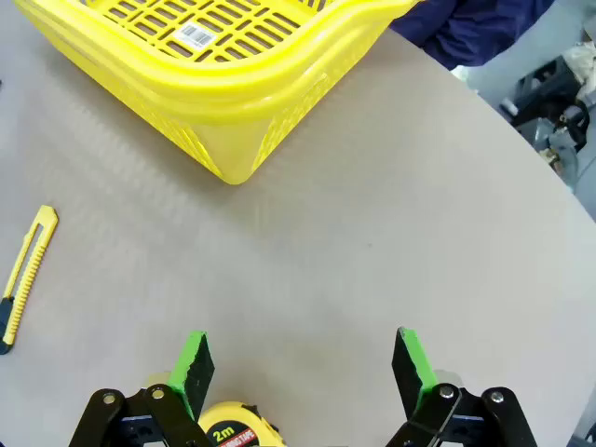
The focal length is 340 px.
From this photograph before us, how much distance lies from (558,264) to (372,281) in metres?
0.23

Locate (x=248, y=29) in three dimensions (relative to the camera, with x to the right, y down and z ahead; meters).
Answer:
(-0.049, -0.198, 0.285)

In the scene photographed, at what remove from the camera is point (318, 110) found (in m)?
0.28

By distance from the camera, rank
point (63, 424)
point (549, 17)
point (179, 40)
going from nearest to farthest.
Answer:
point (63, 424), point (179, 40), point (549, 17)

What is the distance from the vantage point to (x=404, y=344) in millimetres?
121

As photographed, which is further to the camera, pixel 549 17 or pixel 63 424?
pixel 549 17

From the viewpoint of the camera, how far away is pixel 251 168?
8.75 inches

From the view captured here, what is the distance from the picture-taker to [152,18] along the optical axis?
0.925 ft

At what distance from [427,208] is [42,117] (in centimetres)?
37.6

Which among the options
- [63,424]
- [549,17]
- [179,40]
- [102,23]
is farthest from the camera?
[549,17]

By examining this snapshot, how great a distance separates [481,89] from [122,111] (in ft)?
5.99

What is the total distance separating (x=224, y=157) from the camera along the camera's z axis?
0.18 metres

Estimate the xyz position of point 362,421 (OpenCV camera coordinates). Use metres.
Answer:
(0.051, 0.151, 0.240)

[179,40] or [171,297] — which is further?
[179,40]

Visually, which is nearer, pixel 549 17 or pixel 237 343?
pixel 237 343

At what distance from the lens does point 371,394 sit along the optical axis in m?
0.25

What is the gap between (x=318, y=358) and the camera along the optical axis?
246 mm

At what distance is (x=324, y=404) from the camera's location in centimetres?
23.9

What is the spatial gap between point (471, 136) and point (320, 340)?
0.808 feet

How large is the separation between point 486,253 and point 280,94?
0.911ft

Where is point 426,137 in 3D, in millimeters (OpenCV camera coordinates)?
(120, -90, 295)

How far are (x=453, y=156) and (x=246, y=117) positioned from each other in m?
0.27

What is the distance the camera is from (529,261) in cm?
28.9
